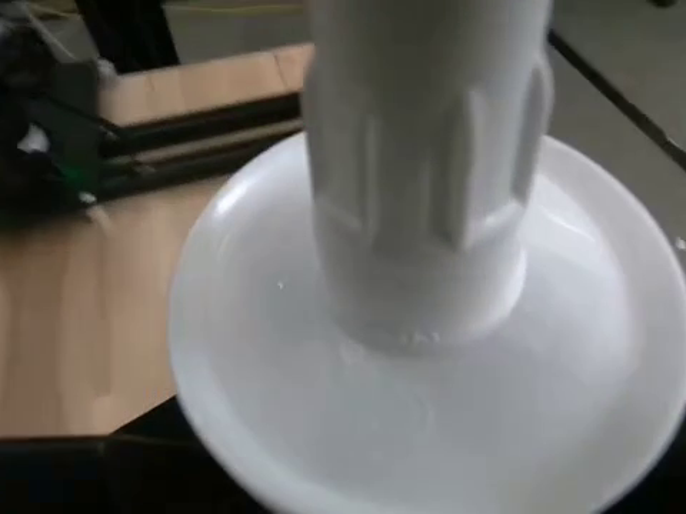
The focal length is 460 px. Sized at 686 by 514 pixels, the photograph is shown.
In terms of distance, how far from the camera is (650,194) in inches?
60.91

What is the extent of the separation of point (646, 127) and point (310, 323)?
84.04 inches

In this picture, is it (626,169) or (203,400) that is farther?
(626,169)

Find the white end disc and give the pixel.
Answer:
[320,414]

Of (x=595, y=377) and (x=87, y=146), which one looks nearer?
(x=595, y=377)

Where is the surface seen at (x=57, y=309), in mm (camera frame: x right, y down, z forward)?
(-204, 37, 331)

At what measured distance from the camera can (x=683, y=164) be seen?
1.63 meters

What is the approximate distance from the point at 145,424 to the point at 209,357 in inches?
0.45

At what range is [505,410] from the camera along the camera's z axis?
0.06 meters

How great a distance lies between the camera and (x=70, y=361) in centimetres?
30.7

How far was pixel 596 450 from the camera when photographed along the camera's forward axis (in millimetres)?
57

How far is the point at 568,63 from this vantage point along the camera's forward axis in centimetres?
202.2

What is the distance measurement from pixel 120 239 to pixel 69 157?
9.0cm

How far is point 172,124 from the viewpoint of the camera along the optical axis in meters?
0.43

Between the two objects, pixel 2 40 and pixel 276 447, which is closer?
pixel 276 447

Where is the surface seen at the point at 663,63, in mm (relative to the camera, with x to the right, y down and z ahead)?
(1452, -877, 2018)

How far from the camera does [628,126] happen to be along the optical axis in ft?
5.79

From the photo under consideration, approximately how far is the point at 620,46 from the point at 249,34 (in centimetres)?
170.5
